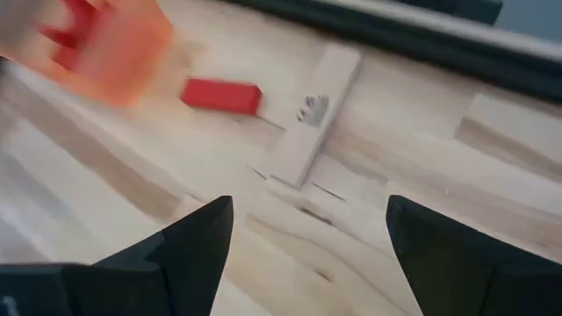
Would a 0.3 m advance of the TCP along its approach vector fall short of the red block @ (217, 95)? No
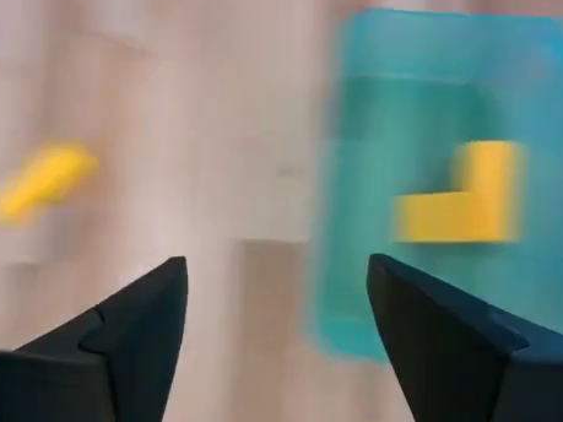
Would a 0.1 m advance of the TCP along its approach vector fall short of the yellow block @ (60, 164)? Yes
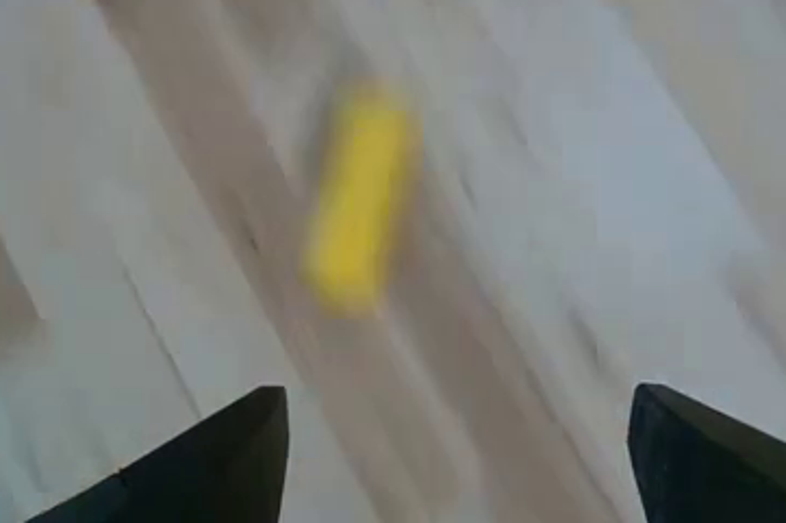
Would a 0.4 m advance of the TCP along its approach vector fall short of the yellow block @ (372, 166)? No
